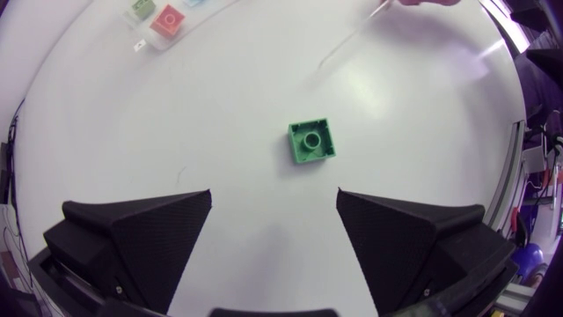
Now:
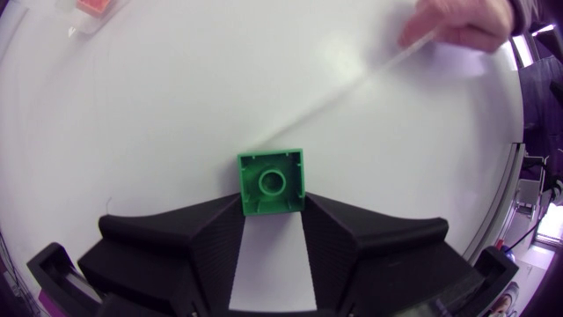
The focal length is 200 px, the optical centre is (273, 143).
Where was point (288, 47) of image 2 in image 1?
[315, 61]
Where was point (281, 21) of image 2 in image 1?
[308, 45]
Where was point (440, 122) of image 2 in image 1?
[430, 104]
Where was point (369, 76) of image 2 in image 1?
[370, 75]
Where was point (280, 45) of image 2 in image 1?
[310, 60]
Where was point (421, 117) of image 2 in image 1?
[413, 100]
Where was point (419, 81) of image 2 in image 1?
[407, 76]
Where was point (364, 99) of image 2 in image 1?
[368, 90]
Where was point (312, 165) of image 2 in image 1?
[340, 132]
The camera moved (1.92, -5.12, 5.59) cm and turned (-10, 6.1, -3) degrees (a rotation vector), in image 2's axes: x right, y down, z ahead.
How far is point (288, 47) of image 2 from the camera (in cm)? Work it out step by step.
In image 1: (315, 61)
Lens distortion: too large to triangulate
Depth ~ 11.9 cm
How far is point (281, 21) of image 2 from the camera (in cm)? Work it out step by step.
In image 1: (308, 45)
Lens distortion: too large to triangulate
Depth ~ 11.9 cm
